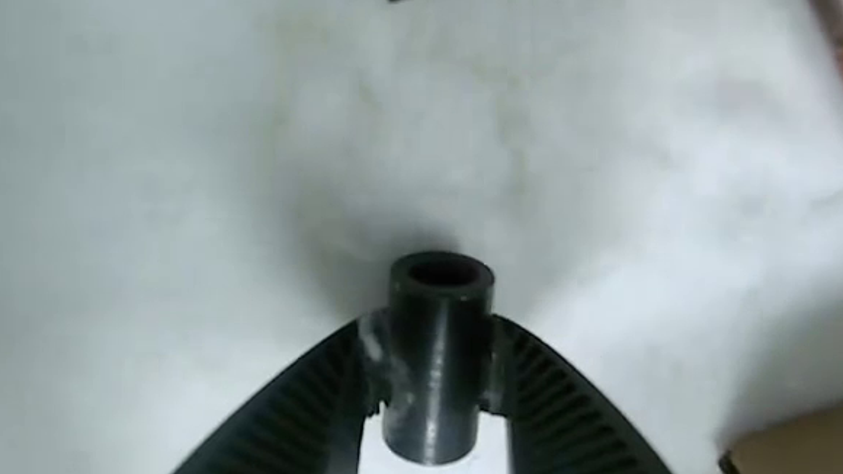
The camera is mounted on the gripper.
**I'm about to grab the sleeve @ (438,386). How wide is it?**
23 millimeters

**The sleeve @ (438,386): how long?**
41 millimeters

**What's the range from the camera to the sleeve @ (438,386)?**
118 millimeters

